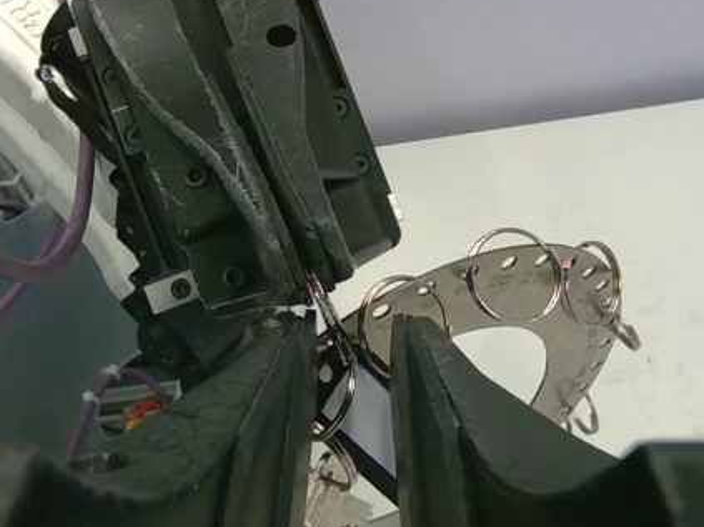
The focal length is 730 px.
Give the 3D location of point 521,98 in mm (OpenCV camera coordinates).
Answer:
(174, -169, 731)

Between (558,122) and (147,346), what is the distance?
465mm

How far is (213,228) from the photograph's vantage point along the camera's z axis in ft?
0.646

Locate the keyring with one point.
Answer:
(508, 301)

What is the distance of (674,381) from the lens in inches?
20.17

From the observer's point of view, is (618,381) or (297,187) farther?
(618,381)

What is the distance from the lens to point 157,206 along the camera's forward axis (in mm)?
214

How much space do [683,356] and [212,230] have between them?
438 mm

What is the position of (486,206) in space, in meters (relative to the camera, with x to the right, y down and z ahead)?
(0.124, -0.052, 0.658)

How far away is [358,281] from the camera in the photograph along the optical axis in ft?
2.050

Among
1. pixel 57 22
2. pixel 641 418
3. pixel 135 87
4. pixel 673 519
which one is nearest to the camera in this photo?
pixel 673 519

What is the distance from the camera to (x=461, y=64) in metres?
0.696

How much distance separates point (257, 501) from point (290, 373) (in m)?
0.037

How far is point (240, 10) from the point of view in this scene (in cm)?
19.0

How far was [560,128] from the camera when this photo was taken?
718mm

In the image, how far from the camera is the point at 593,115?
740mm

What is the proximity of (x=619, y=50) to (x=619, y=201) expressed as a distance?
0.164 meters

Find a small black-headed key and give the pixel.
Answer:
(358,426)

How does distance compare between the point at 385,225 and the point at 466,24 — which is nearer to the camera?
the point at 385,225
